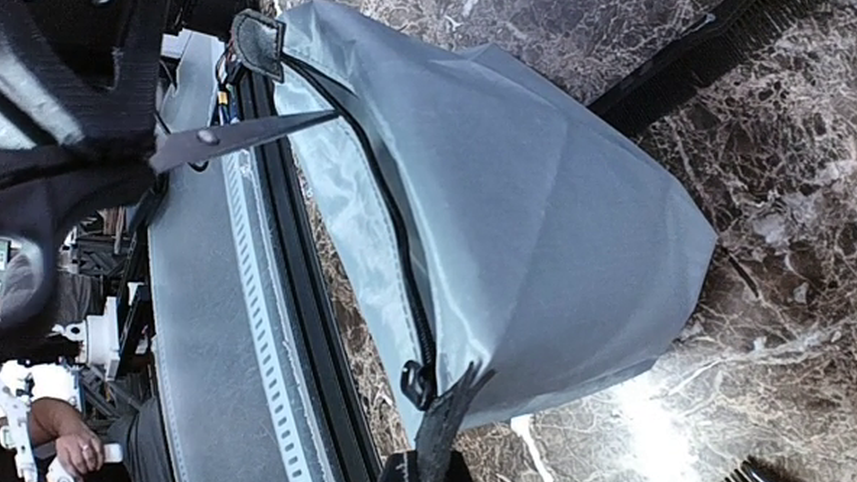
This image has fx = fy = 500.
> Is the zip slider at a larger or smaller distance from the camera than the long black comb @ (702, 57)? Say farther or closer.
closer
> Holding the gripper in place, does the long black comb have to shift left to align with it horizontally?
yes
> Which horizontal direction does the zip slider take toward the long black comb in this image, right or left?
right
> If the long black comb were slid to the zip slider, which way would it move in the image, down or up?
down
